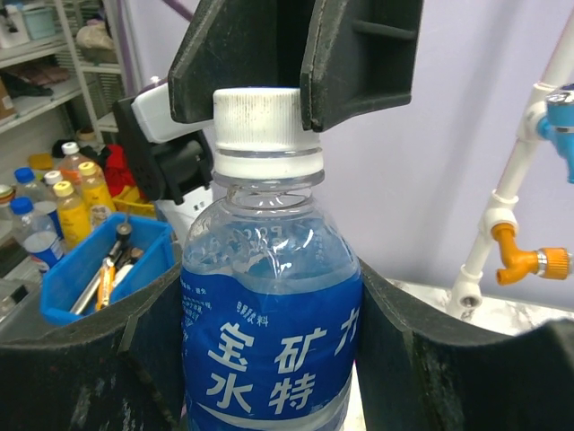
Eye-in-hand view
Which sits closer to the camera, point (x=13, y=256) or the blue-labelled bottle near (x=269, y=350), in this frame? blue-labelled bottle near (x=269, y=350)
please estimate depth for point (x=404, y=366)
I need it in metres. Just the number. 0.070
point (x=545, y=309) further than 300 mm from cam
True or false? true
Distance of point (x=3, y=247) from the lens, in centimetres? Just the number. 191.8
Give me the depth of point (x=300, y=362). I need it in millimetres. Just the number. 95
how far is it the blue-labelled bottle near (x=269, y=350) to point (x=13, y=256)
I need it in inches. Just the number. 96.9
